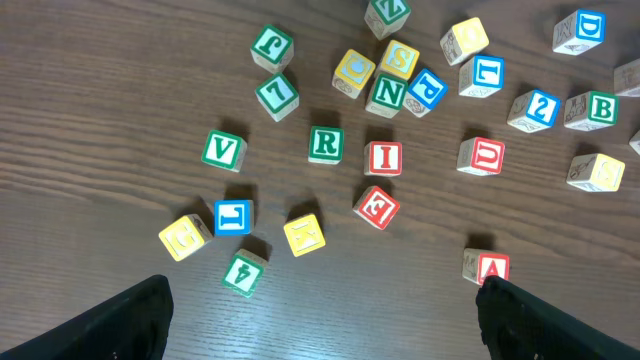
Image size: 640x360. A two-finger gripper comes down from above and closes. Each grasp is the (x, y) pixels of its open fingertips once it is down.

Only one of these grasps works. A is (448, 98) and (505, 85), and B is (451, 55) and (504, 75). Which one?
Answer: A

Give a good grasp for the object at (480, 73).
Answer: [[439, 82], [510, 81]]

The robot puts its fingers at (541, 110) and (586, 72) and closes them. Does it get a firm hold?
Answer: No

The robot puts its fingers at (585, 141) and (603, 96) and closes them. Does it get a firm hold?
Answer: Yes

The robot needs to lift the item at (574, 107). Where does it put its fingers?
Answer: [[578, 142], [589, 86]]

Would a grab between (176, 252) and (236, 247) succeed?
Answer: No

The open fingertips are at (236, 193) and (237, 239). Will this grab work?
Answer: Yes

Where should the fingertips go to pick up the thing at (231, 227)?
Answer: [[210, 217], [264, 215]]

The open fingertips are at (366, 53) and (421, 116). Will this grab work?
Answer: No

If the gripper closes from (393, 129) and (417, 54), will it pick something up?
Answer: Yes

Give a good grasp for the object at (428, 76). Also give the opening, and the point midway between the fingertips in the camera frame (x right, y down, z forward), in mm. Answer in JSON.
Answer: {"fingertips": [[376, 129], [426, 61]], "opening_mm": 88, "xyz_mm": [80, -86, 327]}

